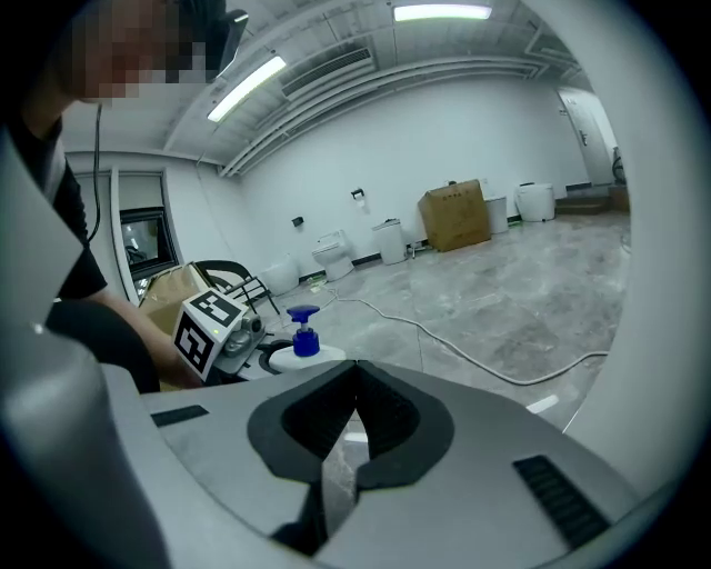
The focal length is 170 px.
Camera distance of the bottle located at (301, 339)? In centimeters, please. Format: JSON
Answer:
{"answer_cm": 17.8}
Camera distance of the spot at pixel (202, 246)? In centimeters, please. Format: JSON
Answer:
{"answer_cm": 207.8}
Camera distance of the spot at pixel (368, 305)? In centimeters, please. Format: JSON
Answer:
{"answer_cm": 103.0}
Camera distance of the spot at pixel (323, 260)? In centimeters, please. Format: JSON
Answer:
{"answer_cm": 213.0}
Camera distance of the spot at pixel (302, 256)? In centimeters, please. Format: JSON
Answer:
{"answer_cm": 304.7}
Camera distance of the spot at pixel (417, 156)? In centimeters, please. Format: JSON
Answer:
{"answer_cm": 209.6}
